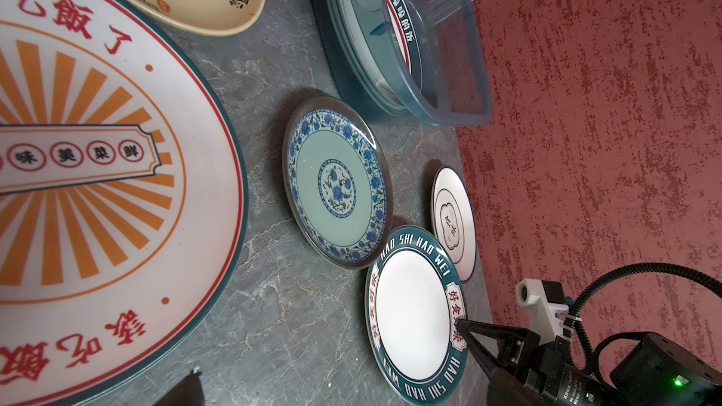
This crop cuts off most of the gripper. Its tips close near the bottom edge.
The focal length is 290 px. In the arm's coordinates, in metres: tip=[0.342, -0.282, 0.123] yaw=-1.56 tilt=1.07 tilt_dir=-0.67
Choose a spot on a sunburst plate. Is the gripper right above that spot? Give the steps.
Sunburst plate: pixel (48, 190)
Going straight down, the gripper lands at: (189, 357)
Offset right in the image: about -0.072 m
Offset up in the image: about 0.072 m
Image right, in the arm's axes = (cos(yaw), sin(yaw)) = (cos(-1.56), sin(-1.56)) = (0.011, -1.000)
Image up, in the arm's axes = (-sin(yaw), cos(yaw)) = (1.000, 0.011)
Move = offset right * image right + offset up * image up = -0.072 * (0.011, -1.000) + 0.072 * (1.000, 0.011) = (0.071, 0.073) m
Target = tip + move = (0.342, -0.282) + (0.071, 0.073) = (0.413, -0.209) m
Distance to move = sqrt(0.071^2 + 0.073^2) = 0.102 m
Lined up (within 0.02 m)? 0.102 >= 0.02, so no
